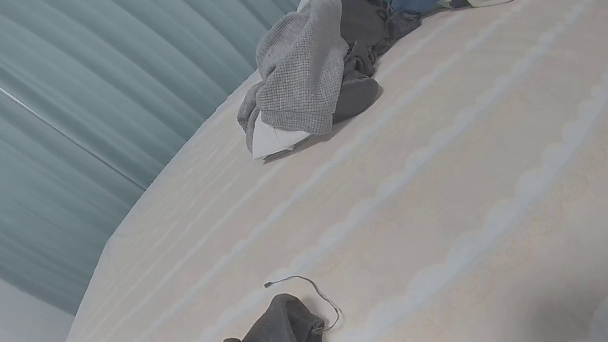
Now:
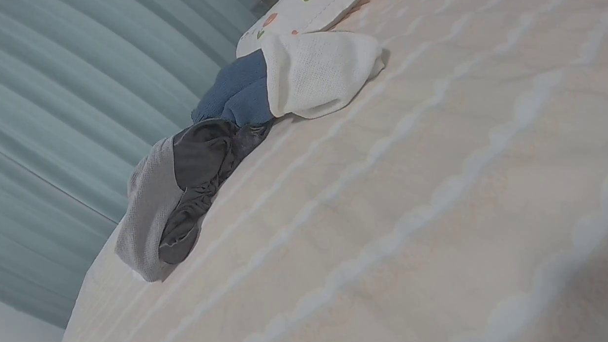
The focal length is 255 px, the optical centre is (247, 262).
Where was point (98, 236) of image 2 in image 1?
[121, 205]
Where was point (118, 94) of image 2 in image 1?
[158, 49]
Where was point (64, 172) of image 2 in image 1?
[89, 132]
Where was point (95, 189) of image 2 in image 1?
[122, 153]
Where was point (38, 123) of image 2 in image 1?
[66, 77]
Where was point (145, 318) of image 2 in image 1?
[309, 182]
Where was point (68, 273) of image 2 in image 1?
[81, 249]
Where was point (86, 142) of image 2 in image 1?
[118, 100]
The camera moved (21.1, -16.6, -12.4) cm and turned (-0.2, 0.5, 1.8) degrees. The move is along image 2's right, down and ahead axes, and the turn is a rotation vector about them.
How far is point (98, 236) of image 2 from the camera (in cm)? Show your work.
In image 1: (121, 205)
Lens distortion: too large to triangulate
Estimated depth ≈ 175.3 cm
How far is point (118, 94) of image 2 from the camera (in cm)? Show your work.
In image 1: (158, 49)
Lens distortion: too large to triangulate
Estimated depth ≈ 117.2 cm
